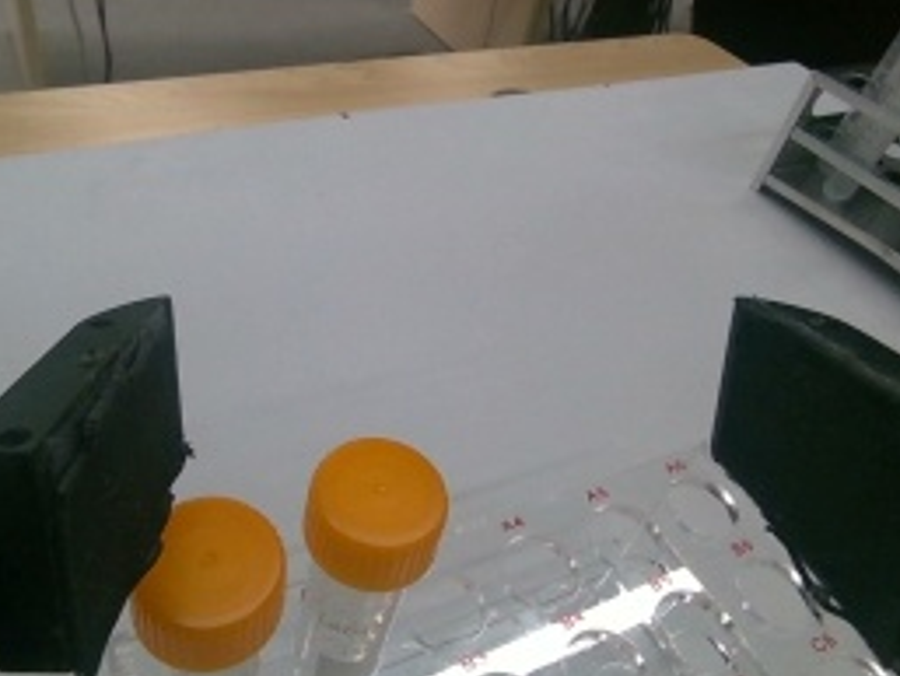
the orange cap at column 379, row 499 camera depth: 111 mm
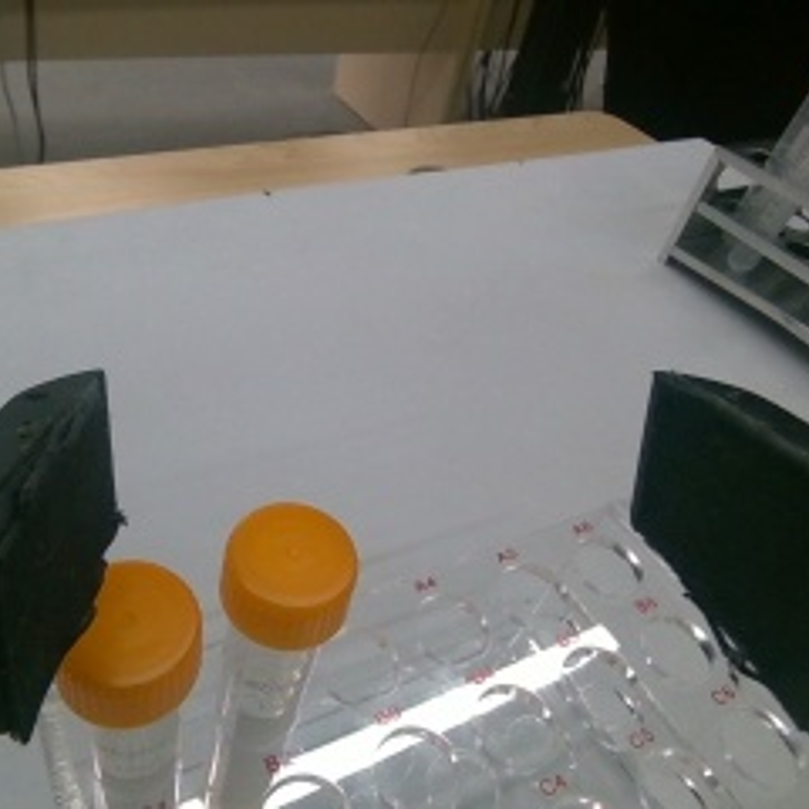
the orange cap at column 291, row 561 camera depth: 111 mm
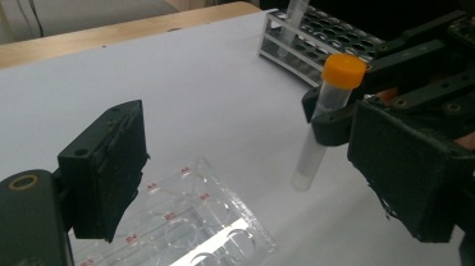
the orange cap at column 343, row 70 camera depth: 147 mm
